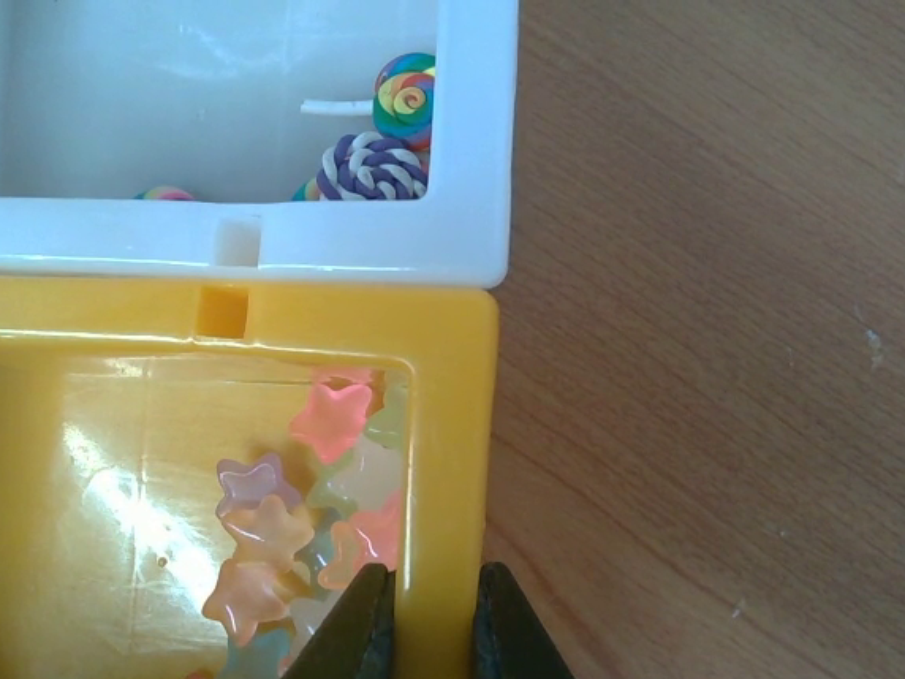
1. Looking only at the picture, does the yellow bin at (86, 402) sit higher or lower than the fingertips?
Higher.
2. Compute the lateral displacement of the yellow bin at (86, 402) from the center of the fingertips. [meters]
0.094 meters left.
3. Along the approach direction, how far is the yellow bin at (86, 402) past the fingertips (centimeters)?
About 7.3 centimeters.
